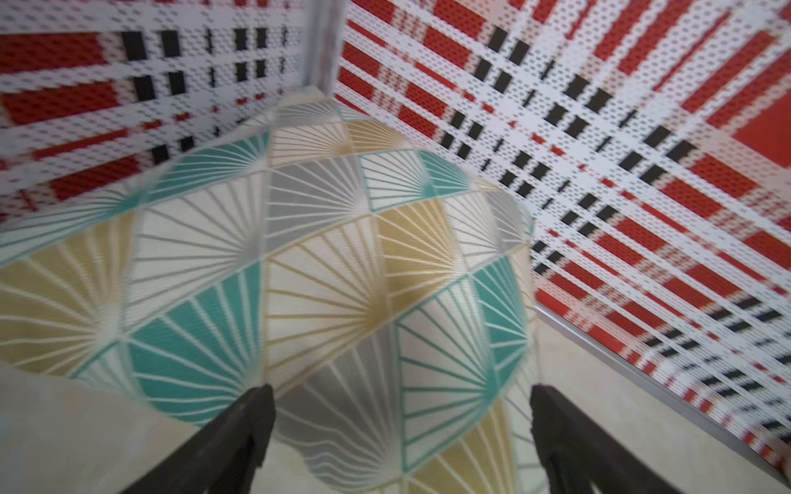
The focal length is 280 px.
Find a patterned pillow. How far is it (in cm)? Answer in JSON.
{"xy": [306, 259], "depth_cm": 16.5}
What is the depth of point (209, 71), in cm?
30.0
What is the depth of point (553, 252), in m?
0.472
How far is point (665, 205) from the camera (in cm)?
36.8
